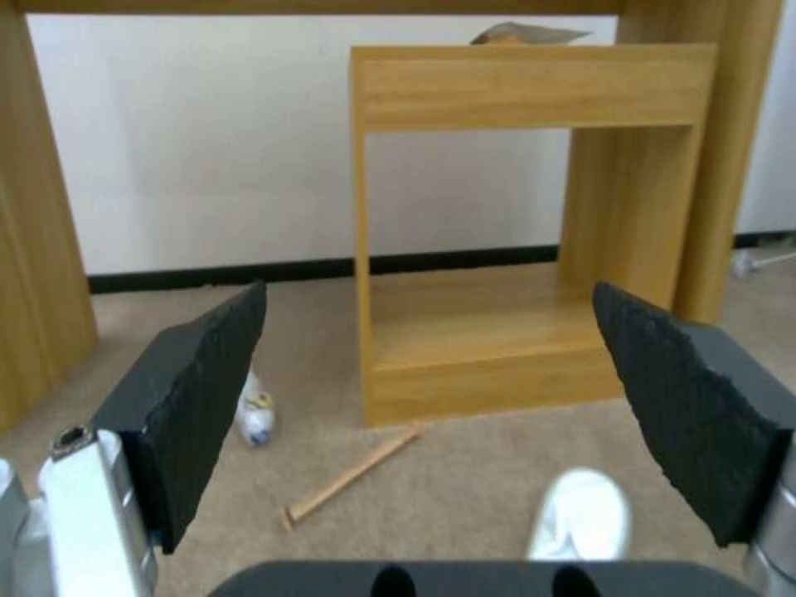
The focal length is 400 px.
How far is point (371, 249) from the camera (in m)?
1.312
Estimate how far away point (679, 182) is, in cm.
67.9
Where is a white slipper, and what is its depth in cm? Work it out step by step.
Pixel: (580, 513)
Edge pixels: (536, 514), (631, 514)
Size in pixels = 631 - 536 = 95 px
True size ≈ 13.2 cm
Depth = focal length · true size / size in pixels = 400 · 13.2 / 95 = 55.6 cm
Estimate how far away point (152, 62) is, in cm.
110.1
